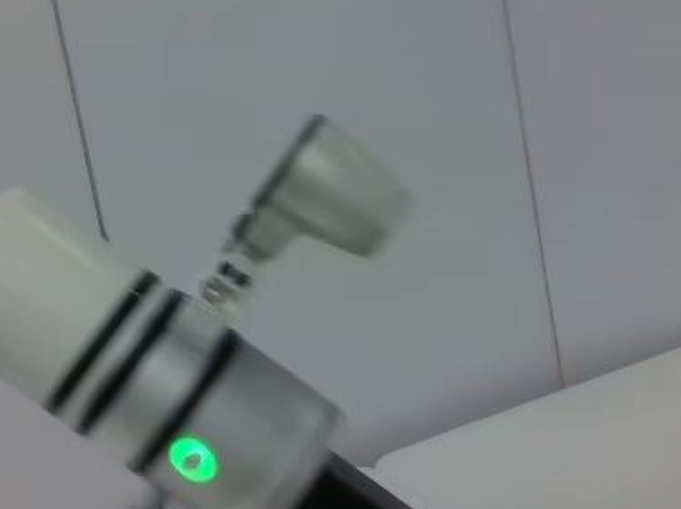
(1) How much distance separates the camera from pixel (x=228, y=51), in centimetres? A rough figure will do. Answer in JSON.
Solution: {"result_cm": 81}
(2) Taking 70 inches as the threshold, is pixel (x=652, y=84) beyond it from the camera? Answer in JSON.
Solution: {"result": false}
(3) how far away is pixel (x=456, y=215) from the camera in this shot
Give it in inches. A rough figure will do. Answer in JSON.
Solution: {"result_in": 36}
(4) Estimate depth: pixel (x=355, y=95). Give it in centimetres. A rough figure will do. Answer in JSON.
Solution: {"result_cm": 86}
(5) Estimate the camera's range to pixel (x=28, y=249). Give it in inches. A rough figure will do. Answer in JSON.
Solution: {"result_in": 15}
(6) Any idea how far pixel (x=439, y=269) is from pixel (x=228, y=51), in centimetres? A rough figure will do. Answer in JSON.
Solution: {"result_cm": 25}
